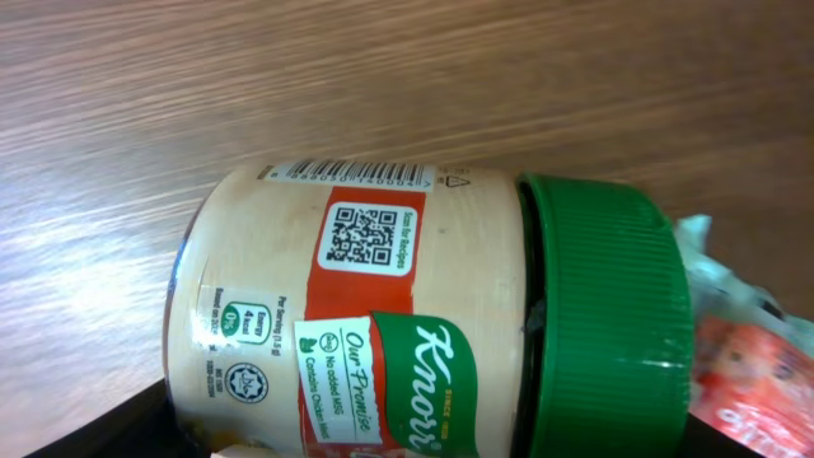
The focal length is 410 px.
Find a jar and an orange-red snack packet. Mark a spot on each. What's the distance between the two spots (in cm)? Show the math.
Jar: pixel (425, 311), depth: about 6.1 cm
Orange-red snack packet: pixel (753, 374), depth: about 12.9 cm
Offset across the image: about 11.3 cm
Depth offset = 12.9 - 6.1 = 6.8 cm
Distance = sqrt(offset across the image^2 + depth offset^2) = sqrt(11.3^2 + 6.8^2) = 13.2 cm
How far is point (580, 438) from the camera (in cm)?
6.1
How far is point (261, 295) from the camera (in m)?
0.06
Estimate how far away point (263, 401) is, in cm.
6.5
